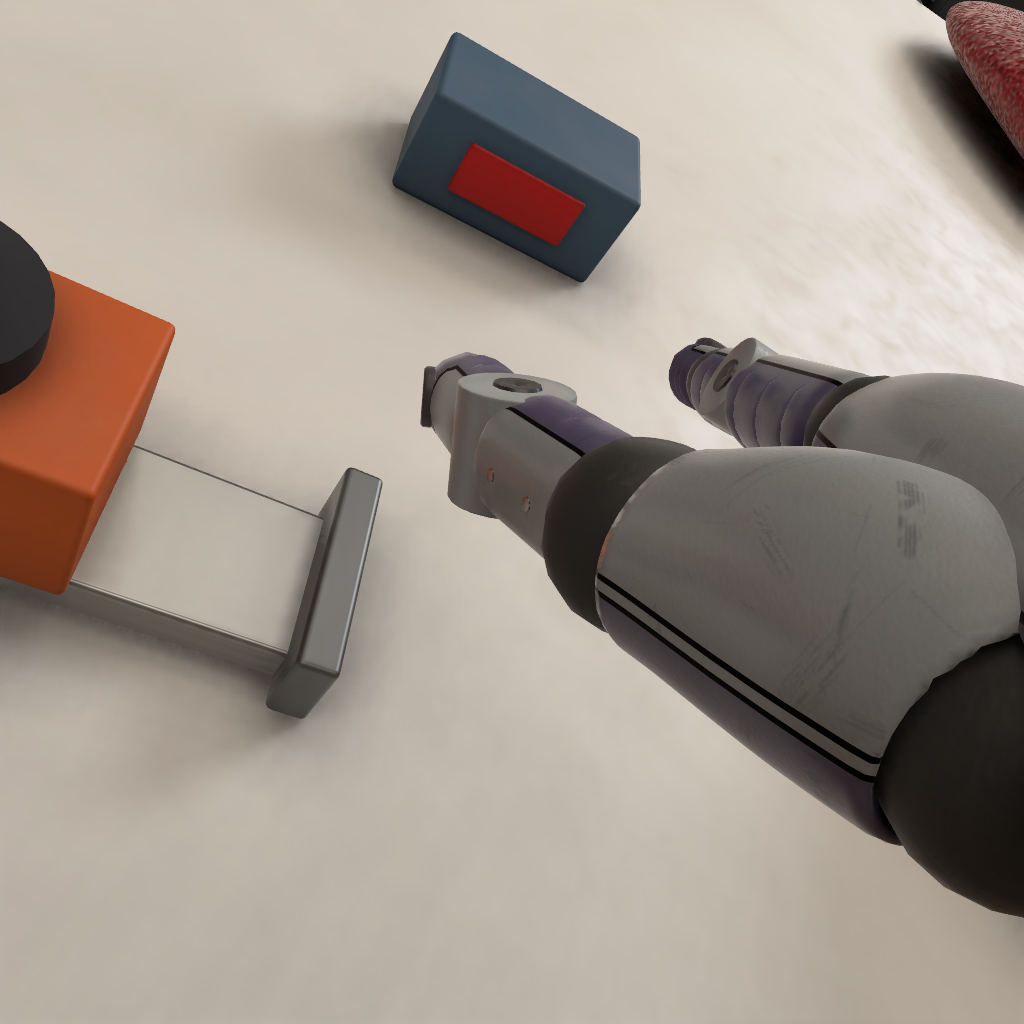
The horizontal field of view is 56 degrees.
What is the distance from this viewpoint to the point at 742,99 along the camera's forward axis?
70.2 centimetres

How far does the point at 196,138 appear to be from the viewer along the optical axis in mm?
381

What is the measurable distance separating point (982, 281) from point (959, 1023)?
0.58 m

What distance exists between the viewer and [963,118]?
98.2 cm

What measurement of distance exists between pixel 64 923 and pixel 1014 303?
0.76 metres

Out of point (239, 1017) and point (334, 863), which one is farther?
point (334, 863)

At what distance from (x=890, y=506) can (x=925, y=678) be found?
0.02m

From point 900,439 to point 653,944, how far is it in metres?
0.22

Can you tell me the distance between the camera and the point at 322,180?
40.5 centimetres

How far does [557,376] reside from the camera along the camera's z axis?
40.9 cm

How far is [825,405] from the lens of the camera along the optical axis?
137mm

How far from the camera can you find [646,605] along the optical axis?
101 millimetres

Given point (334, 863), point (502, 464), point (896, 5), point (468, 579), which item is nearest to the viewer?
point (502, 464)

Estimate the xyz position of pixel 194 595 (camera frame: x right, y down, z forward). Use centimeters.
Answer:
(-8.4, 2.2, 25.7)

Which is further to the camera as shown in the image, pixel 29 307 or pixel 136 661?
pixel 136 661

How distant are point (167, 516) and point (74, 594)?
33 millimetres

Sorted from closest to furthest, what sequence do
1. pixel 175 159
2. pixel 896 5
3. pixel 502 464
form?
pixel 502 464 → pixel 175 159 → pixel 896 5

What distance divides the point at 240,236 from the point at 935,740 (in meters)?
0.34

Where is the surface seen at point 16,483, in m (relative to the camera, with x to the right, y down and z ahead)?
(-0.105, -0.006, 0.206)

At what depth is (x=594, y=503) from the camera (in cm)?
11.1

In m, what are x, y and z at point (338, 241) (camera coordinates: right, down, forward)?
(-0.069, -0.108, 0.388)

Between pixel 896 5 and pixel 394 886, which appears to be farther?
pixel 896 5

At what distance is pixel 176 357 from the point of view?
1.033 ft
